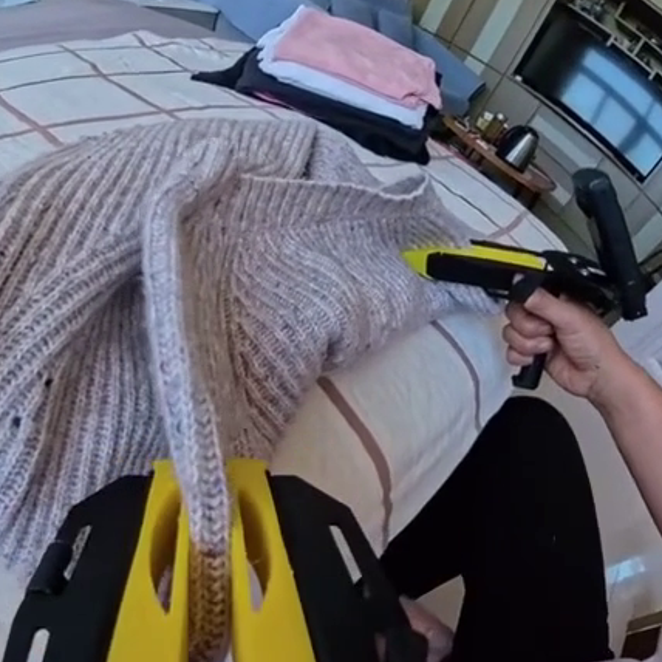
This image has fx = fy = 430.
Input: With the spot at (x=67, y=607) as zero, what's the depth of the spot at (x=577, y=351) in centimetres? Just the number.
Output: 34.0
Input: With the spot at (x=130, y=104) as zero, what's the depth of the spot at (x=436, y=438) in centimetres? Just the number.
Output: -21.3
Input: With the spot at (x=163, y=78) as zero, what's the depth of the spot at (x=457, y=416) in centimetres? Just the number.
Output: -32.6
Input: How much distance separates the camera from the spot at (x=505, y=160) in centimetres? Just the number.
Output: 243.1
